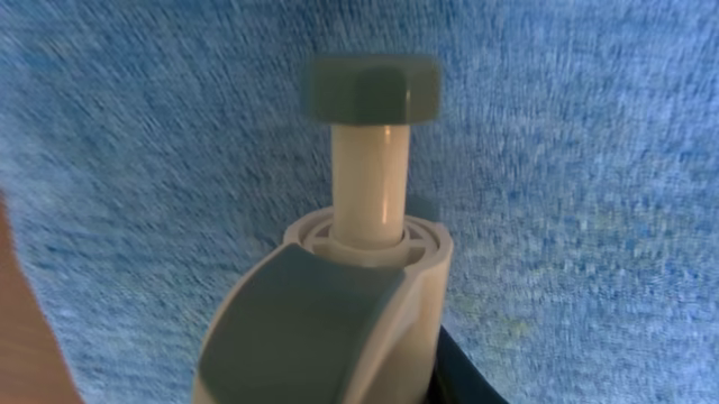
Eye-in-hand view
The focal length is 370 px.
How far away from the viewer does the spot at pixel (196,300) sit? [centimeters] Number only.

13.6

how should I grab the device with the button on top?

Grip it by the main body and avoid pressing the button on the end.

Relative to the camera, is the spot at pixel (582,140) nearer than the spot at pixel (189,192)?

Yep.

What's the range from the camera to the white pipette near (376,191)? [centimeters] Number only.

7.9

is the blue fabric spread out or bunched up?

It's spread out flat.

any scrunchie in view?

No, none visible.

